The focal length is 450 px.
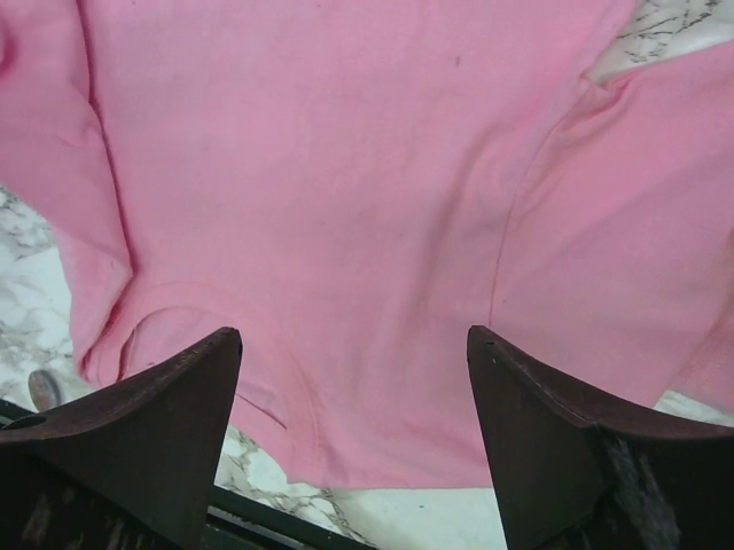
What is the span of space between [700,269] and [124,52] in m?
0.361

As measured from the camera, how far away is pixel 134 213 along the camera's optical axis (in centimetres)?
31.9

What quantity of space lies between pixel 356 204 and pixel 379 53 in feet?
0.263

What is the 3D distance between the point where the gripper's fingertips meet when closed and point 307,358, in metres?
0.139

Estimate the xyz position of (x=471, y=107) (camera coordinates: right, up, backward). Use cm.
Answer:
(5.0, 8.4, -22.2)

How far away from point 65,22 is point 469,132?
28.7 centimetres

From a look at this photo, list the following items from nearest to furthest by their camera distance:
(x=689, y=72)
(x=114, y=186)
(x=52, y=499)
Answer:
(x=52, y=499) < (x=689, y=72) < (x=114, y=186)

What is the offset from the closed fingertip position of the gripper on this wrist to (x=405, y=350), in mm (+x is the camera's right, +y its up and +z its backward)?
(26, -21, -106)

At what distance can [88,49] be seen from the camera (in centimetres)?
31.2

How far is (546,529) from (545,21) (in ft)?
0.689

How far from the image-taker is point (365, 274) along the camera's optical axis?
0.845 feet

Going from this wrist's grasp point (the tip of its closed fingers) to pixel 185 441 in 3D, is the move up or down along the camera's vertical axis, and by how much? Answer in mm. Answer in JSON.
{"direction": "down", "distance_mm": 18}

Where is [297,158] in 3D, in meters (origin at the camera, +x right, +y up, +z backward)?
(-0.042, 0.070, -0.263)

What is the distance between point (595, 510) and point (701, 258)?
17.8cm

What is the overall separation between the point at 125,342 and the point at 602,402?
33.8 cm

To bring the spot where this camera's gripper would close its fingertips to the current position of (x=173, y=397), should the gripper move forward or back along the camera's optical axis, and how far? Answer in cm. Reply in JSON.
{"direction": "back", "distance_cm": 5.1}

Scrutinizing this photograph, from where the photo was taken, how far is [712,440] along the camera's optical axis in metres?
0.042

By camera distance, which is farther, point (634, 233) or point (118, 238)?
point (118, 238)

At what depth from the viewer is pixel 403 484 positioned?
27.1cm

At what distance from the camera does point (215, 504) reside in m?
0.341

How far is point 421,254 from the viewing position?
0.797 ft

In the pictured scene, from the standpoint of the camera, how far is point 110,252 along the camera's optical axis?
0.330 m

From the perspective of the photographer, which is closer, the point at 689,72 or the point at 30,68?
the point at 689,72

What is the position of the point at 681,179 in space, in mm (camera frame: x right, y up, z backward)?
(135, 43, -193)

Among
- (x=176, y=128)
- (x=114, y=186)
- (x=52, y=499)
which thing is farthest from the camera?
(x=114, y=186)

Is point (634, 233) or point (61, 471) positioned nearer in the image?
point (61, 471)

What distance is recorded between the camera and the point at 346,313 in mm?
266
